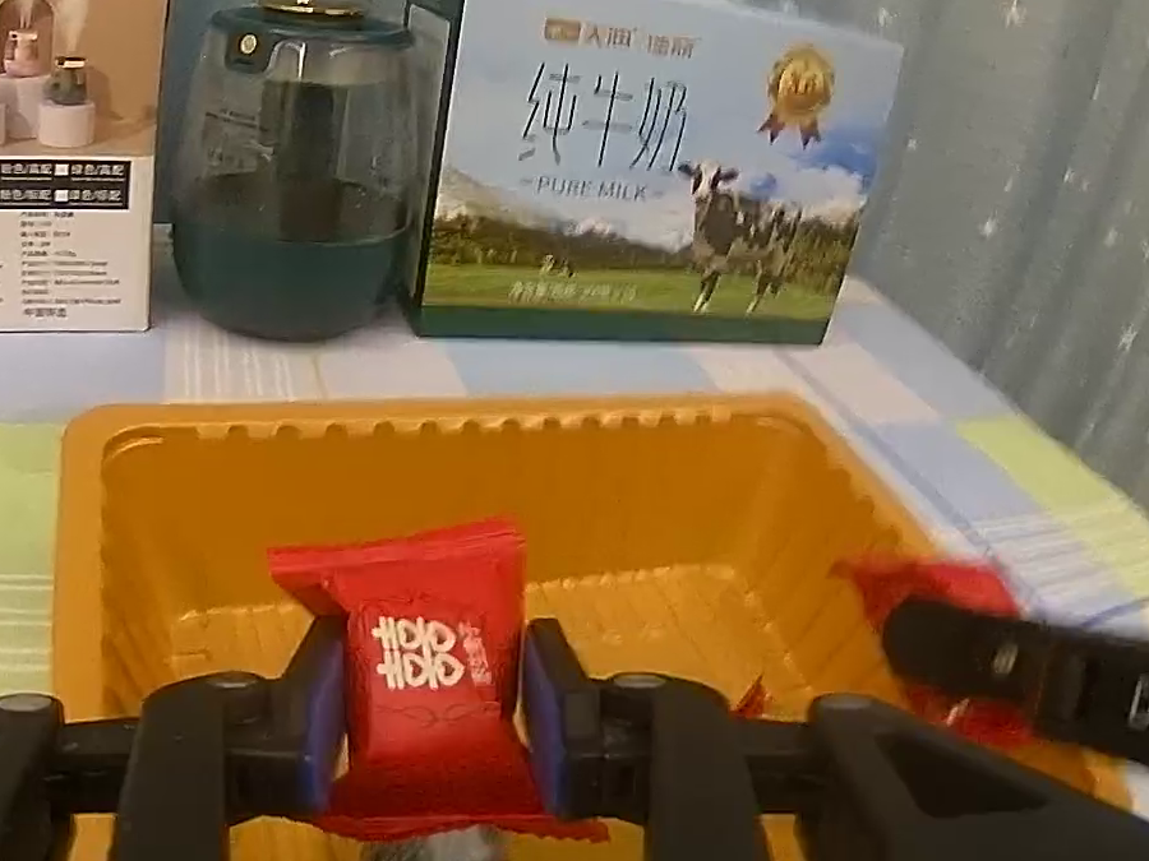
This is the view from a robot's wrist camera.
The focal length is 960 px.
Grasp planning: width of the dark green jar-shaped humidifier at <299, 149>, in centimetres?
That'd be about 11.8cm.
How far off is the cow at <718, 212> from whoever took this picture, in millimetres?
Its depth is about 524mm.
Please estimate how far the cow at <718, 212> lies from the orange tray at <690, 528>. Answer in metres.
The distance is about 0.238m.
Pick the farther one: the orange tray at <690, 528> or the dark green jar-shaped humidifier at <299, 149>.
The dark green jar-shaped humidifier is farther.
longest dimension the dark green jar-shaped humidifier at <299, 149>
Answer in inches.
Approximately 6.8in.
